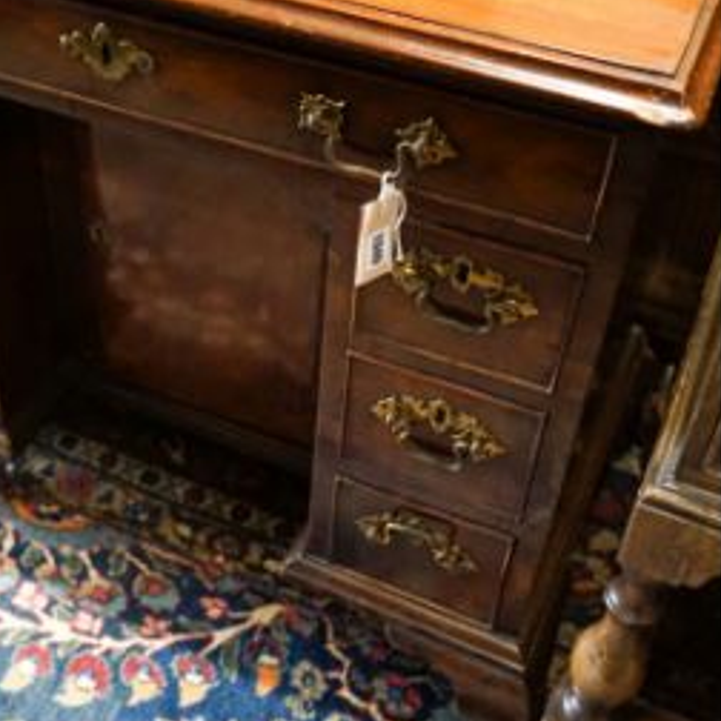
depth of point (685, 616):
6.3 ft
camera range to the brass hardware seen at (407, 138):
5.0 ft
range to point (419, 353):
5.5 ft
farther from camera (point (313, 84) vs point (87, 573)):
Point (87, 573)
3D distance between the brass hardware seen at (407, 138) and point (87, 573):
2.8 ft
